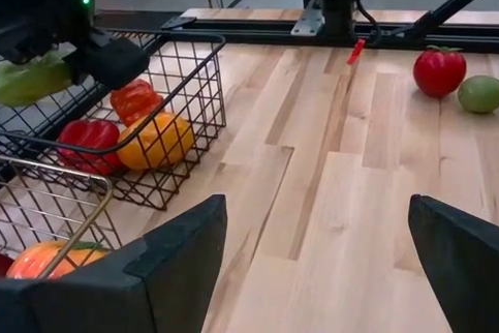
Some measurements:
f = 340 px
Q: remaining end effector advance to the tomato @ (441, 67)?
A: 36.7 cm along the approach axis.
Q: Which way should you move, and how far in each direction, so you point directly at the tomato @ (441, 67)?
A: 19.6 cm to the right and 0.6 cm up in the gripper's frame.
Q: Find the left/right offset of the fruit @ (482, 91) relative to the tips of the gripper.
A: I'd say 23.8 cm to the right.
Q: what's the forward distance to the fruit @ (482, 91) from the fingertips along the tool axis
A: 33.2 cm forward.
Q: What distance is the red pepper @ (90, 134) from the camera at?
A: The red pepper @ (90, 134) sits about 39.3 cm away.
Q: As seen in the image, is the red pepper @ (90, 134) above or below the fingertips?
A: The red pepper @ (90, 134) appears above the fingertips in the image.
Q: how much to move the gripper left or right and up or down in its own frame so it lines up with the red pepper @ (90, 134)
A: Aligning the claw with the red pepper @ (90, 134) in the gripper frame takes 24.6 cm to the left and 6.2 cm down.
